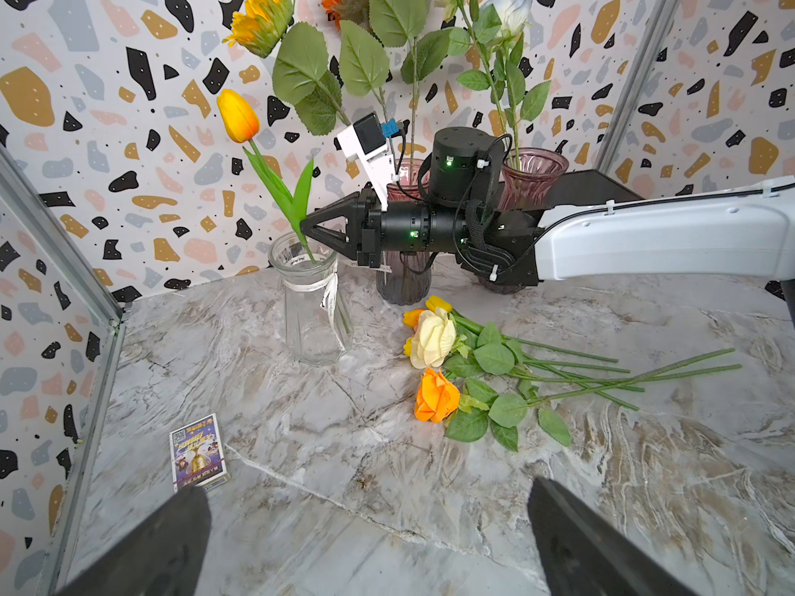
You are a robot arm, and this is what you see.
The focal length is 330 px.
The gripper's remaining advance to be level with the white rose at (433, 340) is 33.3 centimeters.
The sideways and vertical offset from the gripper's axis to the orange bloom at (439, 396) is 9.2 centimeters right and 20.2 centimeters down.
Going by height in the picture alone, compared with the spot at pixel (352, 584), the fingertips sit higher.
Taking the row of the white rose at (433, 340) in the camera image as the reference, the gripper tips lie below it.
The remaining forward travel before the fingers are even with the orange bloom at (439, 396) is 28.0 centimeters.
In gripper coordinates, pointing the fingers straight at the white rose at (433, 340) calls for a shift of 8.8 centimeters right and 15.5 centimeters down.
